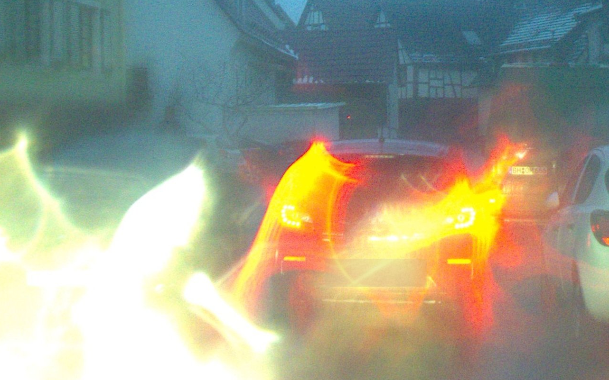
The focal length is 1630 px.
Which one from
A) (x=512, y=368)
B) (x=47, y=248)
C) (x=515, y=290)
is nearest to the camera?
(x=512, y=368)

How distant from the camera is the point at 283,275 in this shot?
1171 cm

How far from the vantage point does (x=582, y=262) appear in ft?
37.7

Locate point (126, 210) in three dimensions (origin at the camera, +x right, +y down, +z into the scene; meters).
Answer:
(-1.44, 0.16, 13.19)

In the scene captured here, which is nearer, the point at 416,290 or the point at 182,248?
the point at 416,290

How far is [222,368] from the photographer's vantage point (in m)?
13.1

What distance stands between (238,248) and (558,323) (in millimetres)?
2379

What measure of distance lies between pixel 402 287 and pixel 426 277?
0.18 meters

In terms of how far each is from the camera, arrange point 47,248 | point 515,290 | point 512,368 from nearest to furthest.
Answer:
point 512,368
point 515,290
point 47,248

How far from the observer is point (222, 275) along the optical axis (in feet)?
45.9

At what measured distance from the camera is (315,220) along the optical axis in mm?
11738

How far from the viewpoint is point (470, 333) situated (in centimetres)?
1159

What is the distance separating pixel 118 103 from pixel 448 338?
2713cm

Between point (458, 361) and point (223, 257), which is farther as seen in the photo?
point (223, 257)

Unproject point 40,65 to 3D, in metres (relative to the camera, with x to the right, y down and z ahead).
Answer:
(-5.45, -2.55, 33.64)

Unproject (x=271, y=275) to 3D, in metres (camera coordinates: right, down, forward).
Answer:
(-0.23, 0.61, 11.72)

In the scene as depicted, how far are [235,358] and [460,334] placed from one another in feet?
5.26

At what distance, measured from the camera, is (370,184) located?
1163 centimetres

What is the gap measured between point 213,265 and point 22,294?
1.63m

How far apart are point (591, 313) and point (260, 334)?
238 centimetres

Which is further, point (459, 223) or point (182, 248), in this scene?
point (182, 248)

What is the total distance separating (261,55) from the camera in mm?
59890

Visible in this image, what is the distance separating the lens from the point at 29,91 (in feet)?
109
